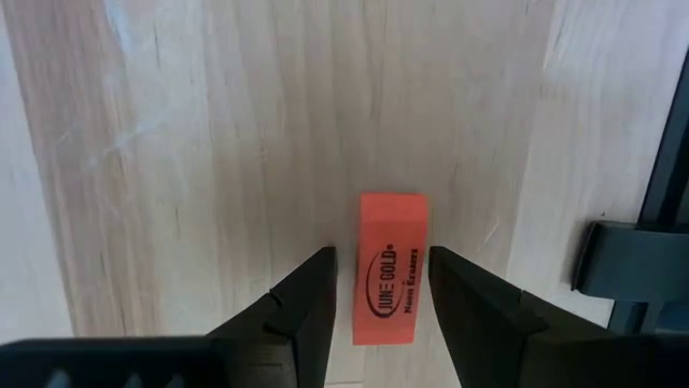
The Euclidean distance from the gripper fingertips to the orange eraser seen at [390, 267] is 0.4 cm.
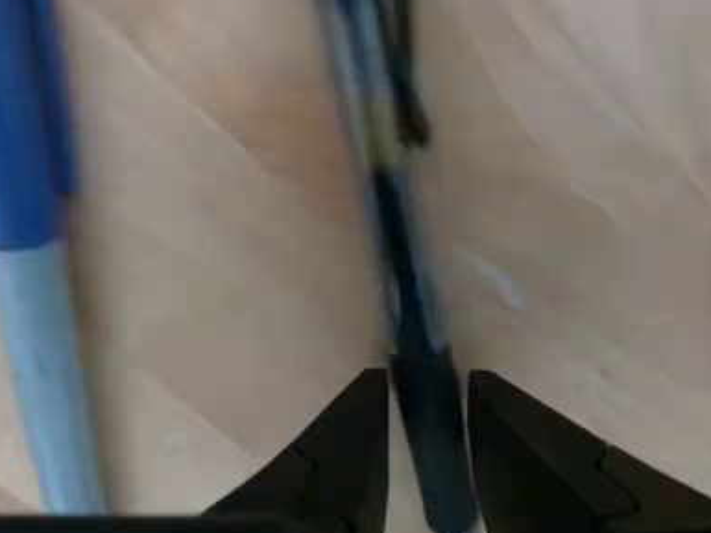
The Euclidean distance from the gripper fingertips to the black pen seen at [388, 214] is 3.3 cm.
